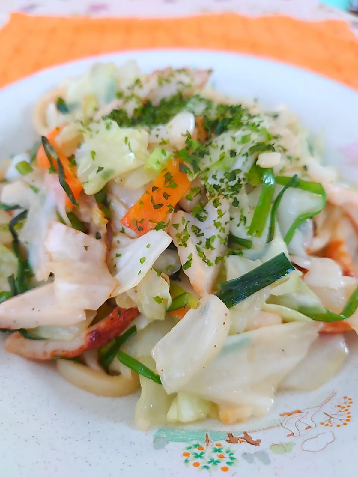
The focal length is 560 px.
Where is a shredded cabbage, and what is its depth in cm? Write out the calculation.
Pixel: (253, 366)
Edges: (201, 396), (319, 326)
Size in pixels = √((319 - 201)² + (396 - 326)²) = 137 px
Real size ≈ 5.3 cm
Depth = focal length · real size / size in pixels = 560 · 5.3 / 137 = 21.7 cm
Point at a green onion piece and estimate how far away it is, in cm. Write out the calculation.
Pixel: (22, 261)
Edges: (17, 215), (23, 292)
Size in pixels = √((23 - 17)² + (292 - 215)²) = 77 px
Real size ≈ 3.3 cm
Depth = focal length · real size / size in pixels = 560 · 3.3 / 77 = 24.0 cm
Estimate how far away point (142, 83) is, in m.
0.294
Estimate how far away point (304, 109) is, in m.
0.319
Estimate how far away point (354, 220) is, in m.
0.257
